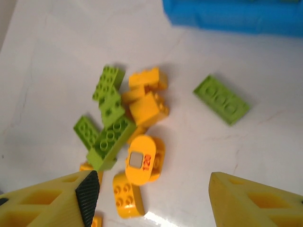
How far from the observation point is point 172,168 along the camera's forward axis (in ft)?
0.811

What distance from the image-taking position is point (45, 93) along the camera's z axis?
0.405 meters

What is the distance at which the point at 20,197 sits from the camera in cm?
6.4

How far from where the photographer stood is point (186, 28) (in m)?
0.278

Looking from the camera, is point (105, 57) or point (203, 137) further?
point (105, 57)

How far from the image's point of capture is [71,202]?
0.066 m

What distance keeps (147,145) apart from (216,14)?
0.171 m

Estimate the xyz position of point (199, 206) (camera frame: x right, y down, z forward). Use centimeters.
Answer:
(6.0, 11.3, 22.4)

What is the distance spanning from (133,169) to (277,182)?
0.162m

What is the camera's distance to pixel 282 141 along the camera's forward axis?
19.9 cm

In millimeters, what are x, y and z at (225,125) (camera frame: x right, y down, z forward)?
(92, 15, 228)

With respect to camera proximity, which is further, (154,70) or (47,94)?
(47,94)

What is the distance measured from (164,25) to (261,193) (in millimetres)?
285

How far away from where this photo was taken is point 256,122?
8.40 inches

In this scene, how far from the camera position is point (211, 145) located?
231 mm

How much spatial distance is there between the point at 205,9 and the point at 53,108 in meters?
0.330

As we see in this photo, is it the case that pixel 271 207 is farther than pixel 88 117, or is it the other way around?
pixel 88 117
